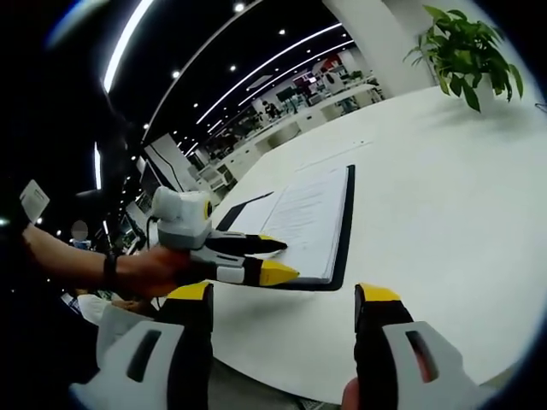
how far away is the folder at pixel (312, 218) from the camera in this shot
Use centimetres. Approximately 32.7 centimeters.
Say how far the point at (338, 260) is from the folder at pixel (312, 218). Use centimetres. Roughly 11.0 centimeters.
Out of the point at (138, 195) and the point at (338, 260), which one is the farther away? The farther one is the point at (138, 195).
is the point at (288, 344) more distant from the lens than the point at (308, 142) no
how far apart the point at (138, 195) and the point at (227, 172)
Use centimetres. Around 377.4 centimeters.
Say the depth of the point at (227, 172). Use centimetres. Looks like 337.9 centimeters.
